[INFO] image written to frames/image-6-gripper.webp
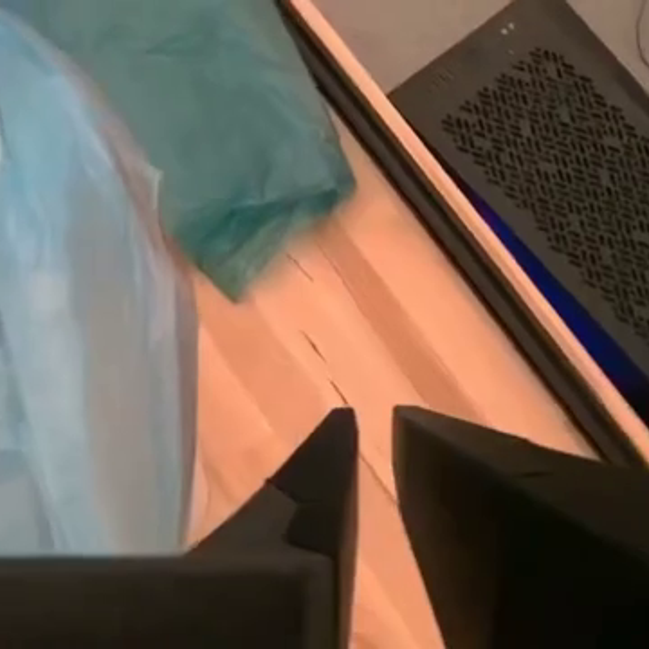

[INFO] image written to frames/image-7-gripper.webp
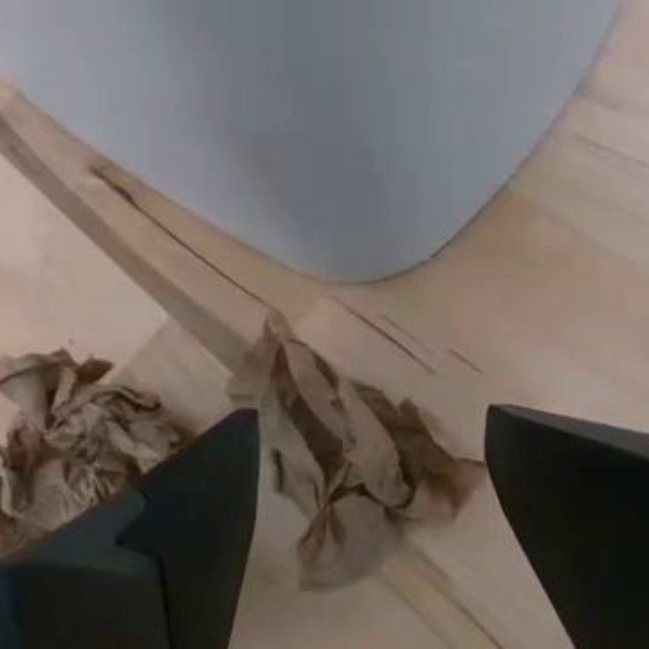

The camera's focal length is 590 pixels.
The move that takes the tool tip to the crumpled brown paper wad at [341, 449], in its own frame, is 0.4cm left, 2.2cm down and 2.7cm forward.
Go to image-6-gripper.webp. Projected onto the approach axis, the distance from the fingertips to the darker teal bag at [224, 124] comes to 36.1cm.
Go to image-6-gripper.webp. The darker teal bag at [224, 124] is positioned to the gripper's left.
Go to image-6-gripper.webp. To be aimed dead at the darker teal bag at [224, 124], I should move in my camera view up.
